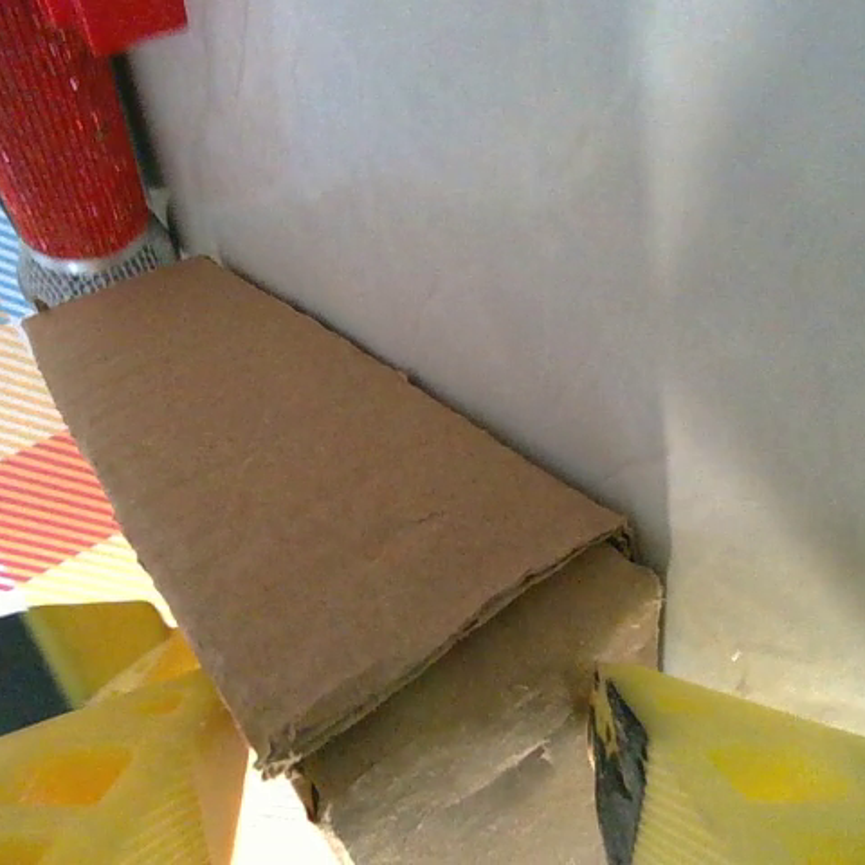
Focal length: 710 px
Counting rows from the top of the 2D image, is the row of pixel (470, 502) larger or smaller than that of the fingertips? Smaller
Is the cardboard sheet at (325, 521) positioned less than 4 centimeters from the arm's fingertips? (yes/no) Yes
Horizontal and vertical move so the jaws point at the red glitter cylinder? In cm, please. Left: 9.1 centimeters; up: 7.1 centimeters
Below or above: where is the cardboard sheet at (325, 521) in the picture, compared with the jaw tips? Above
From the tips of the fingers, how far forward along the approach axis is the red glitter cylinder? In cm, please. About 11.9 centimeters
